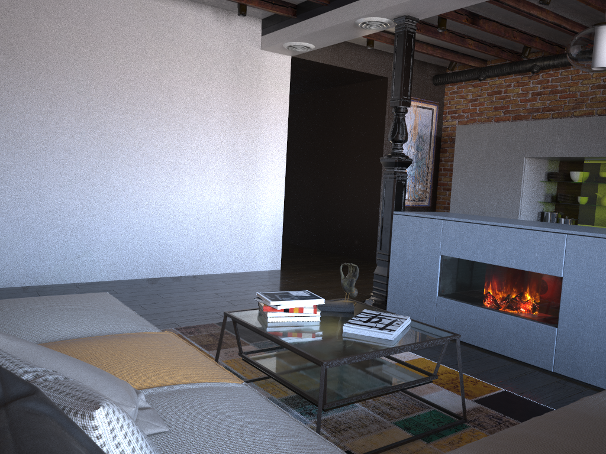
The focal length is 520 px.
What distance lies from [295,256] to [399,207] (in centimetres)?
299

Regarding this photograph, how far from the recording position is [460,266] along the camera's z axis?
3.58m

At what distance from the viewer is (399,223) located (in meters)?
4.01

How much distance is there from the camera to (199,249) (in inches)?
215

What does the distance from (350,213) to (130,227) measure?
3.30m

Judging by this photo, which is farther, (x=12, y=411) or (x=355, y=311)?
(x=355, y=311)

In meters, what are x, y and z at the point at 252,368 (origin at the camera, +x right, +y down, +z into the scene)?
(-0.27, 0.75, 2.85)

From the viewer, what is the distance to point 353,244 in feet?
24.1

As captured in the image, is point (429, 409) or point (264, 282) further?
point (264, 282)

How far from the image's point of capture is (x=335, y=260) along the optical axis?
7.04 metres

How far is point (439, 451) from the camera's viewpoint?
206cm

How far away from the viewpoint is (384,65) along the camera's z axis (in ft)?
21.9

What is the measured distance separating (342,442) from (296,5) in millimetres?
4236

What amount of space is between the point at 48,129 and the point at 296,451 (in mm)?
4175

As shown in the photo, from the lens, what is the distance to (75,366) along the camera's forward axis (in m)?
1.17

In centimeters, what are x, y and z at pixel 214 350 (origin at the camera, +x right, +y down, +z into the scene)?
(-53, 71, 312)

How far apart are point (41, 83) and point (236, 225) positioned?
2280mm

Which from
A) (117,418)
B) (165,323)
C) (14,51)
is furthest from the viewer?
(14,51)

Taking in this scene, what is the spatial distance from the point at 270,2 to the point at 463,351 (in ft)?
11.6

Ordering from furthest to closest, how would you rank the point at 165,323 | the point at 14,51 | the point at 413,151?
the point at 413,151, the point at 14,51, the point at 165,323

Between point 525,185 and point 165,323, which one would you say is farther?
point 525,185

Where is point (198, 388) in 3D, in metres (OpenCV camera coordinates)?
(-0.32, 0.48, 1.58)

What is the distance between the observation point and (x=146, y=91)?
4972mm
